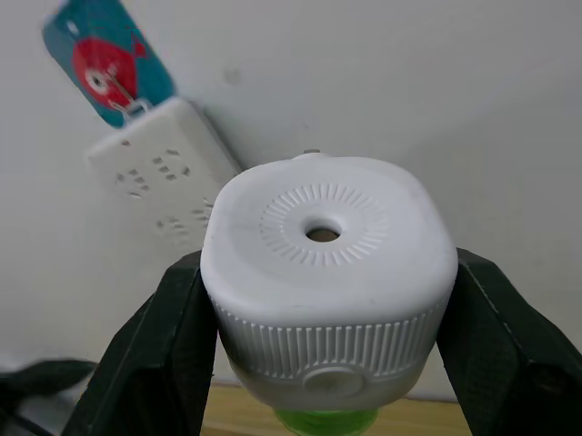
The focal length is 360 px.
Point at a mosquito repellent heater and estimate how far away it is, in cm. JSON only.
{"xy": [328, 263], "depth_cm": 7.4}
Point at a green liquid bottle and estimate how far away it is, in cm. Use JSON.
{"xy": [346, 422], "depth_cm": 9.2}
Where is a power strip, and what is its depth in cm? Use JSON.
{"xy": [166, 165], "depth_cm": 23.3}
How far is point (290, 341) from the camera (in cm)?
6.8
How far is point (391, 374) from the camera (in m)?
0.076
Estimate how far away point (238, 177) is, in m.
0.100
